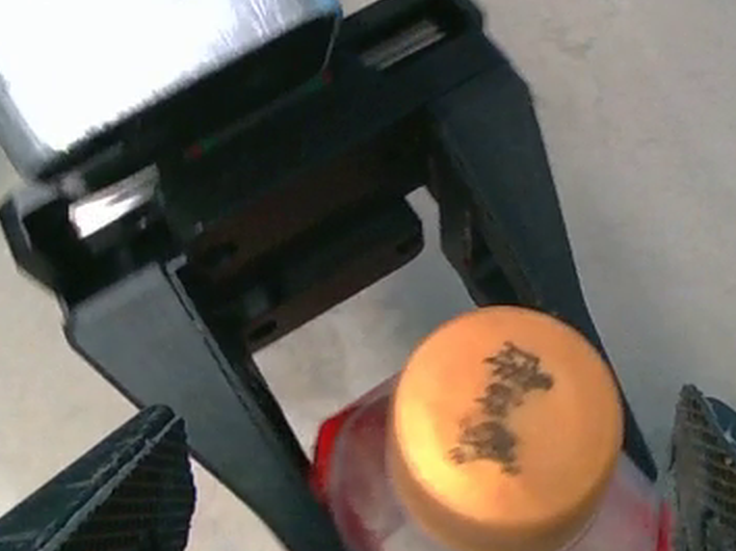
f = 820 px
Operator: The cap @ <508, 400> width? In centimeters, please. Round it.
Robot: 3cm
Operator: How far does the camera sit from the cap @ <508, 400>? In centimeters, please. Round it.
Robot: 10cm
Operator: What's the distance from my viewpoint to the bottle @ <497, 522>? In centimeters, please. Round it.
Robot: 10cm
